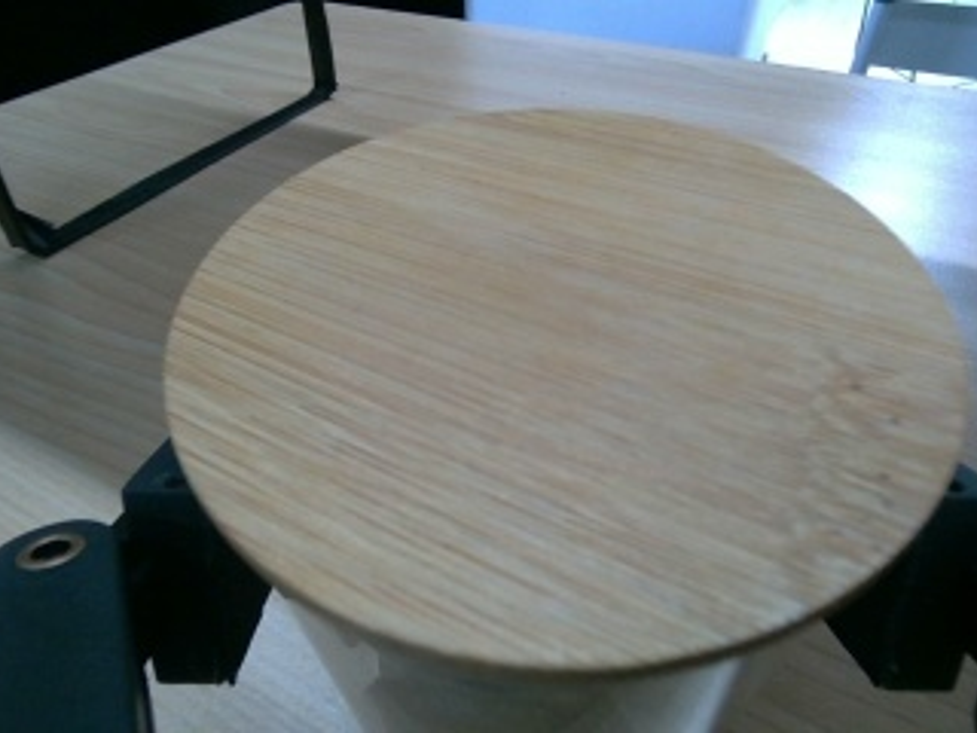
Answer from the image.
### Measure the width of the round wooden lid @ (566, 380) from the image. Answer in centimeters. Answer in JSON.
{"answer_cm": 8.4}

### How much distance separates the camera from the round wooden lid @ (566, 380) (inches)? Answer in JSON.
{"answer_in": 2.8}

